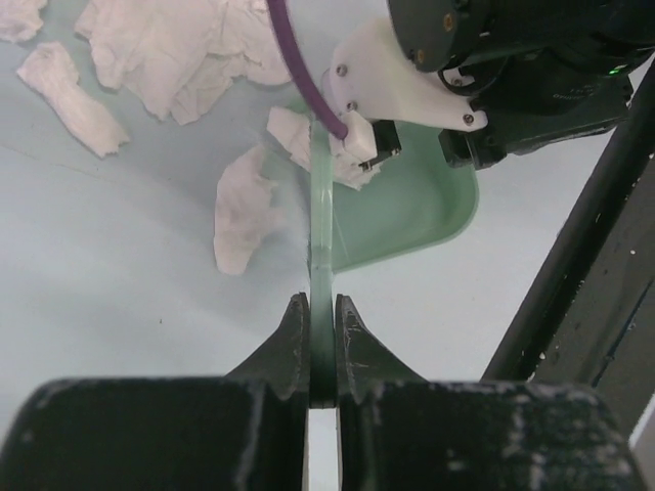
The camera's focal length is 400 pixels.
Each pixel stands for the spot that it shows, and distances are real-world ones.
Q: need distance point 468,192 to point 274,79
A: Going straight from point 468,192 to point 274,79 covers 18 cm.
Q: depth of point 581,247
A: Along the camera's viewing axis, point 581,247 is 37 cm out.
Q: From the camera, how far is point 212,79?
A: The depth of point 212,79 is 32 cm.
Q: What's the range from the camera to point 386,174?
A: Relative to the camera, point 386,174 sits at a depth of 33 cm.
